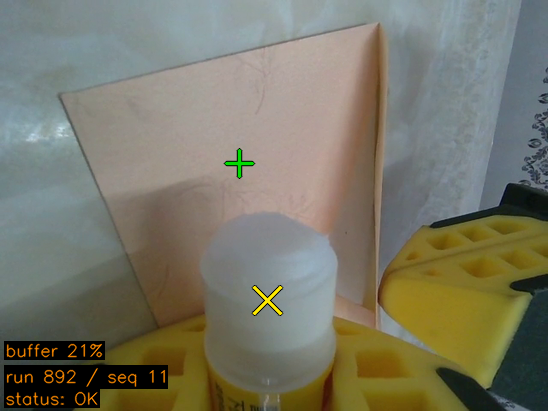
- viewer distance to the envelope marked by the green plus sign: 8.9 cm
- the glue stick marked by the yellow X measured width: 2.2 cm
